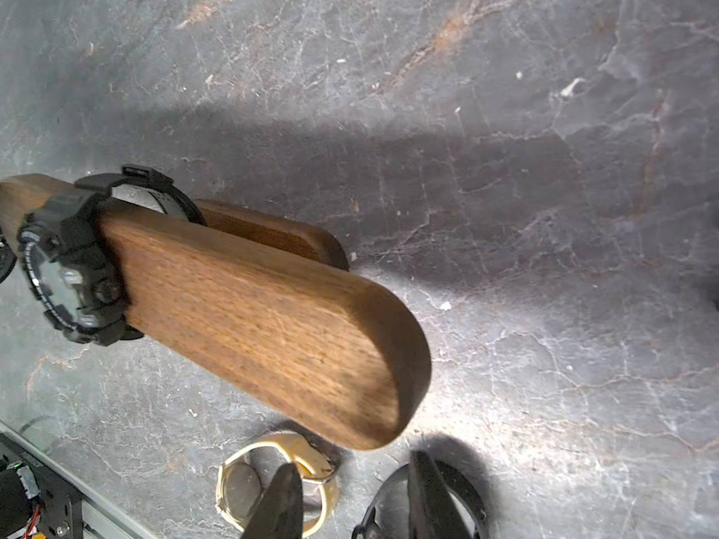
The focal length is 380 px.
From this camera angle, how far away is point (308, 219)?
0.699ft

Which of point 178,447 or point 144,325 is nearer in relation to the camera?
point 144,325

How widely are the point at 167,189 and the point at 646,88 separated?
0.20 metres

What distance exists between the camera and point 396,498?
199 mm

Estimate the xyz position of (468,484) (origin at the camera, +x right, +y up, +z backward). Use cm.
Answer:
(5.1, -9.5, -17.7)

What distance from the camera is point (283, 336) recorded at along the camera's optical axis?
0.384 ft

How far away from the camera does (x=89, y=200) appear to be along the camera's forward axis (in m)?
0.15

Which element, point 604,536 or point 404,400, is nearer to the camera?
point 404,400

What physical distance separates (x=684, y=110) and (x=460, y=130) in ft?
0.25

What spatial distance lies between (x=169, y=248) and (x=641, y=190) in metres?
0.17

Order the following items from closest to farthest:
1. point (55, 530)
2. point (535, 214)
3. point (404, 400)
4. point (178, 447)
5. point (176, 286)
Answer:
1. point (404, 400)
2. point (176, 286)
3. point (535, 214)
4. point (178, 447)
5. point (55, 530)

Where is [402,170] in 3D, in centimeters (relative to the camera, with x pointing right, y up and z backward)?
(2.1, 4.5, -18.5)

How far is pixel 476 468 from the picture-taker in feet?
0.58

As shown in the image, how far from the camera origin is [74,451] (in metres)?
0.37

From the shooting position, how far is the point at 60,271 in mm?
147

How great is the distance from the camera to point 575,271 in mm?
154

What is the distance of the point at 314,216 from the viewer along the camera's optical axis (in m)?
0.21

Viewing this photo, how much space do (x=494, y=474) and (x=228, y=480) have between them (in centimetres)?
15.7

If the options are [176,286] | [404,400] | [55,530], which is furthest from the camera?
[55,530]

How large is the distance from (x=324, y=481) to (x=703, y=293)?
0.18 meters

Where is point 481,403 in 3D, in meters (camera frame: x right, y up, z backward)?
(0.056, -0.058, -0.175)

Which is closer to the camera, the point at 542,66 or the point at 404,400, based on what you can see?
the point at 404,400

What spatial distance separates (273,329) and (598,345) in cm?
12.7
